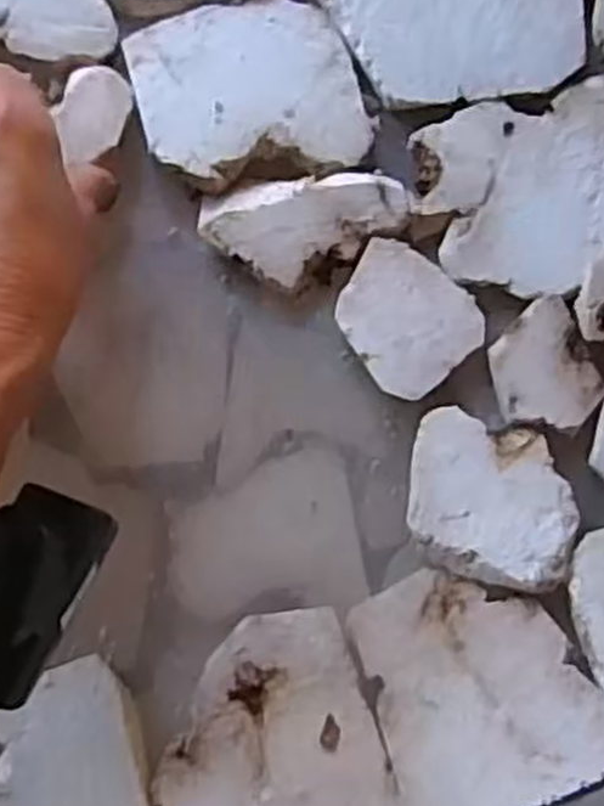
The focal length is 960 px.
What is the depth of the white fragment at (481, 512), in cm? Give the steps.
Edges: (480, 421), (481, 584)
True size ≈ 6.8 cm
Size in pixels = √((481 − 480)² + (584 − 421)²) = 163 px
Distance from the camera = focal length × true size / size in pixels = 960 × 6.8 / 163 = 40.0 cm
